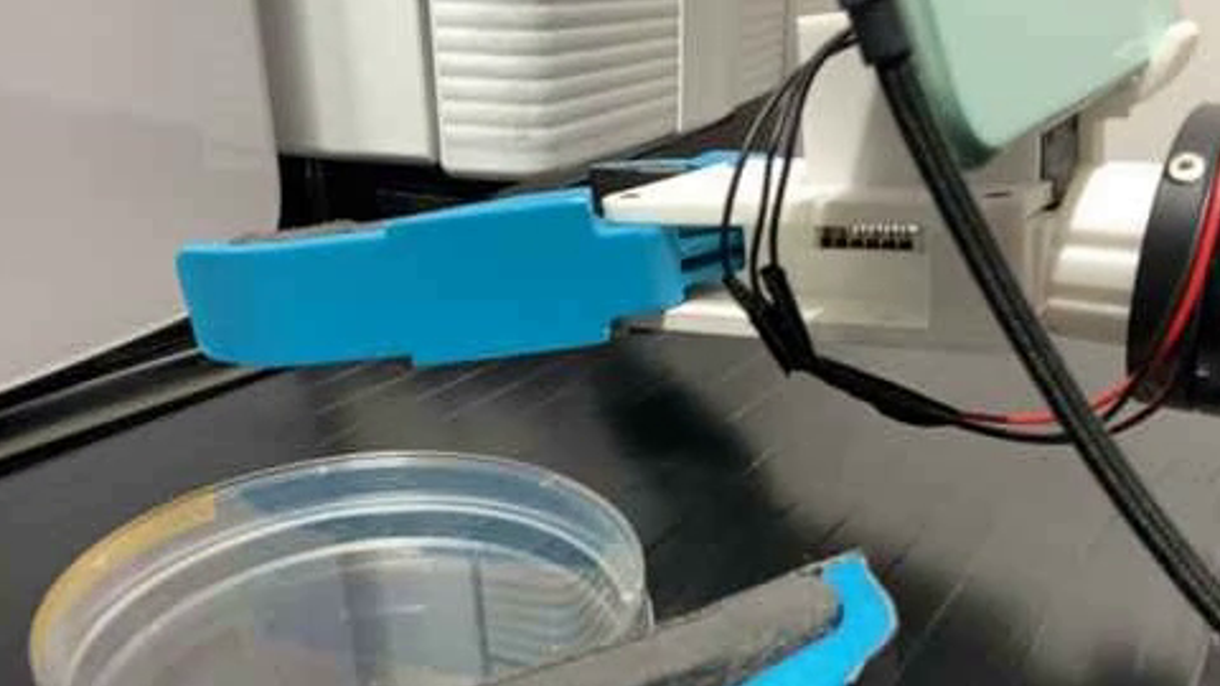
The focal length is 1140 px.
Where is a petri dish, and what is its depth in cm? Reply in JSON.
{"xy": [334, 626], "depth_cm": 19.4}
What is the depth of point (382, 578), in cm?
20.8
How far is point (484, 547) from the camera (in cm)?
21.8
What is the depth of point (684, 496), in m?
0.264
